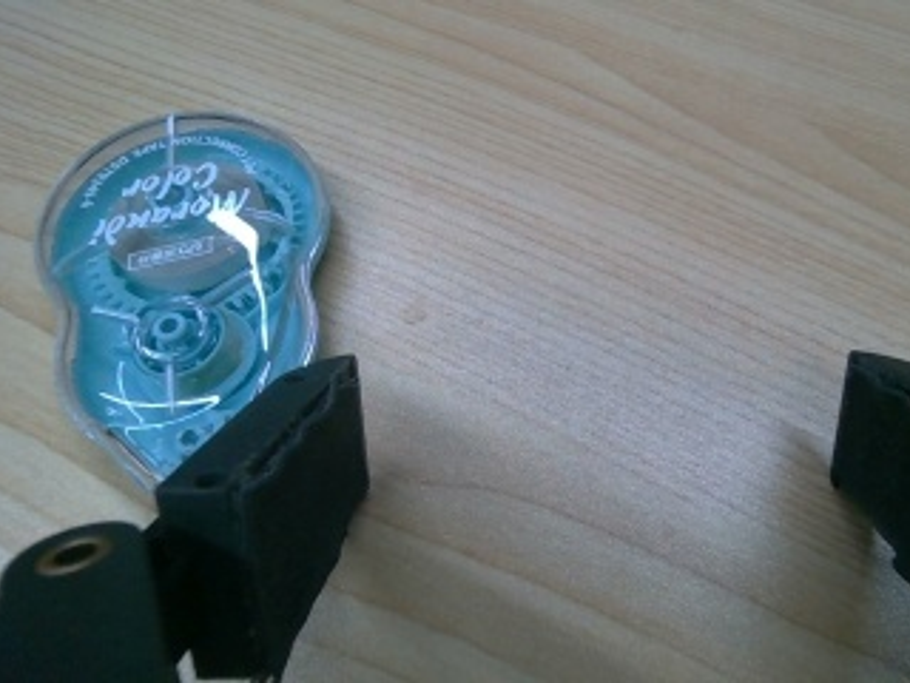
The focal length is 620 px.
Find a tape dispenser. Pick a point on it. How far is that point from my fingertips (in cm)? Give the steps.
Where the fingertips would meet: at (593, 388), depth: about 11.2 cm
Tape dispenser: at (186, 291), depth: about 10.5 cm
Ahead = object depth - fingertip depth = 10.5 - 11.2 = -0.7 cm
Right of the fingertips: about -7.0 cm
Down from the fingertips: about -1.7 cm
Total distance = sqrt(ahead^2 + right^2 + down^2) = sqrt((-0.7)^2 + (-7.0)^2 + (-1.7)^2) = 7.2 cm
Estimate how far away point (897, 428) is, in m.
0.077
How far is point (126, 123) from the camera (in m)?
0.144
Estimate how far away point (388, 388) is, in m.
0.111
